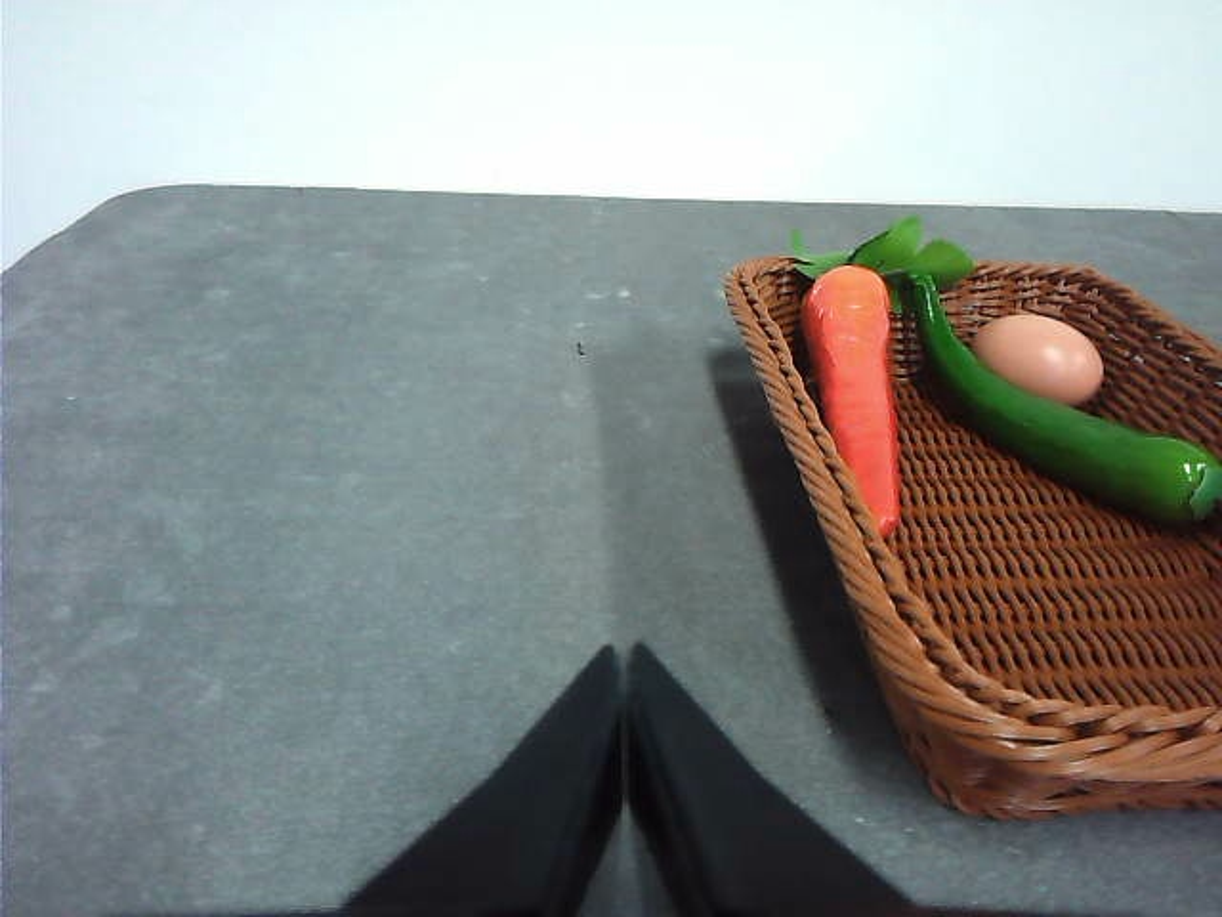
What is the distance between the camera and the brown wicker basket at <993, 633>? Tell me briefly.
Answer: Looks like 0.292 m.
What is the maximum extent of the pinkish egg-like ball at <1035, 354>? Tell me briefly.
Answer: close to 0.058 m
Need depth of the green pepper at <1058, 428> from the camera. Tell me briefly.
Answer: Somewhere near 0.356 m.
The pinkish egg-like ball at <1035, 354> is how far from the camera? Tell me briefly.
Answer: Close to 0.395 m.
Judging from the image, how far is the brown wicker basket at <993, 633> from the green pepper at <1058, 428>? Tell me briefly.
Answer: Roughly 0.110 m.
